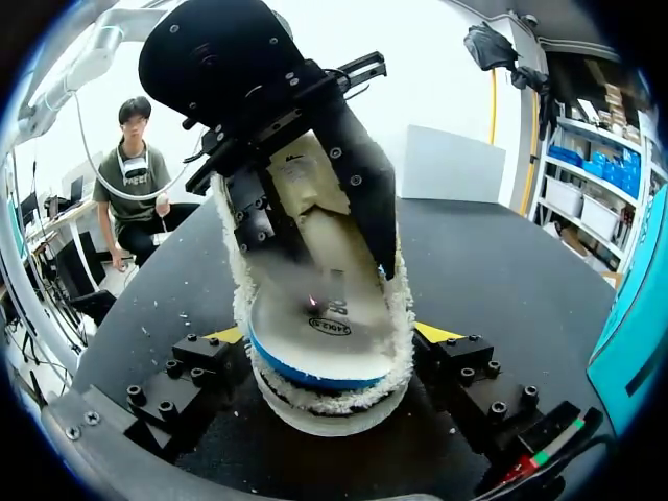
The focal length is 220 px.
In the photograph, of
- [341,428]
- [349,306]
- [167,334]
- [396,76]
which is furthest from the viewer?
[396,76]

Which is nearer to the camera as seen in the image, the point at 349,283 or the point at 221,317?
the point at 349,283

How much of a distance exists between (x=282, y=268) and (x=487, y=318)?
15.3cm

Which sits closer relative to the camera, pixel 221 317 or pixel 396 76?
pixel 221 317

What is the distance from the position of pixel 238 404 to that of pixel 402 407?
82 mm

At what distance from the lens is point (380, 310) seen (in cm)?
8.7

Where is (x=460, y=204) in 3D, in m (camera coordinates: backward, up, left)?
(-0.391, 0.089, -0.254)

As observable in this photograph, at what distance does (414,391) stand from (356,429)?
0.044 m

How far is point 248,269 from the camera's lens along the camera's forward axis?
9.3cm

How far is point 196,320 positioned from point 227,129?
126mm

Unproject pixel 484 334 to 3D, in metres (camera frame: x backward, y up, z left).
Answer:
(-0.121, -0.061, -0.106)

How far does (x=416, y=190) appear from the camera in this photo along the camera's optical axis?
0.391 m

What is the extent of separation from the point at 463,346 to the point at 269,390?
0.243ft

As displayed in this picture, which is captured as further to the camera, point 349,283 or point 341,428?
point 349,283

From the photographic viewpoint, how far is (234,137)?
9.3cm

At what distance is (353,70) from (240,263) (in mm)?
112

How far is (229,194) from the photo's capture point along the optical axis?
97 millimetres

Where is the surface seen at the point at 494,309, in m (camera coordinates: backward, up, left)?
(-0.142, -0.051, -0.130)

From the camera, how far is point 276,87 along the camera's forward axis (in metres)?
0.085

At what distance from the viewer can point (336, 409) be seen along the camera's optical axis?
0.059 metres

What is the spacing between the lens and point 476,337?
70 millimetres

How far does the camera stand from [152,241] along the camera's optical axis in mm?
881

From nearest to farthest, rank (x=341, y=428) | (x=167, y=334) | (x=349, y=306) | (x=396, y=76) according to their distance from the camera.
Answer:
(x=341, y=428) < (x=349, y=306) < (x=167, y=334) < (x=396, y=76)
